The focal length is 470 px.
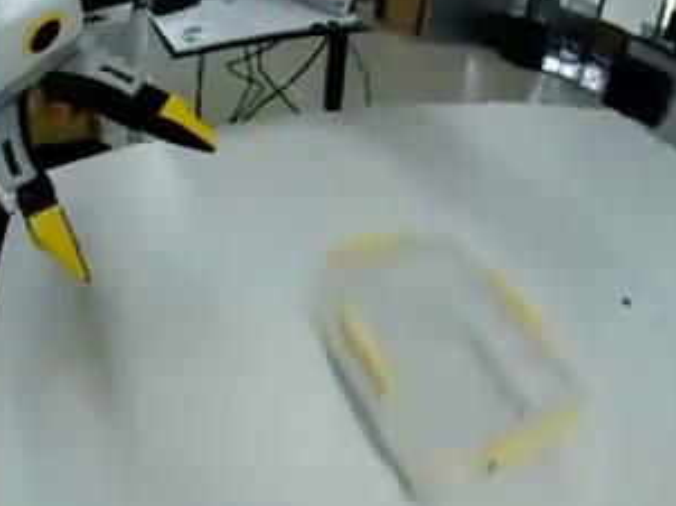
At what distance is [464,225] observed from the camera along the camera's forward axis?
0.50 metres

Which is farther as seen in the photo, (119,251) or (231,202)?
(231,202)

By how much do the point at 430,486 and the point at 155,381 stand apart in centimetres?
20.5

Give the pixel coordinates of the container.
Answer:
(446, 357)

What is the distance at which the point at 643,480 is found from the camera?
10.26 inches

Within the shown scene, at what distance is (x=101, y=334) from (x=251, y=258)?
15.2 cm

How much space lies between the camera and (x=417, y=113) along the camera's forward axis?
0.76 m

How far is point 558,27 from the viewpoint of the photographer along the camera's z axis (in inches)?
170.89

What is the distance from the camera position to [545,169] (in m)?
0.64

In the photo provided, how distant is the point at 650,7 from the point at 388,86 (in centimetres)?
350.4

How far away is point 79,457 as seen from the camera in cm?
26.1

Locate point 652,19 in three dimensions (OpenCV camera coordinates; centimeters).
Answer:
(337.9, -283.6, 401.8)

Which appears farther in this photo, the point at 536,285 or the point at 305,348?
the point at 536,285

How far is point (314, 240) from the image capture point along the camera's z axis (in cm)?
45.6

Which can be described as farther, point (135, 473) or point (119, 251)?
point (119, 251)

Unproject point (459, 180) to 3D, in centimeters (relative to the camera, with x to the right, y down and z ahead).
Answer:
(15.1, -9.5, 58.2)

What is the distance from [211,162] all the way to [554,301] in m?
0.43

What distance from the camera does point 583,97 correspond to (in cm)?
400.2
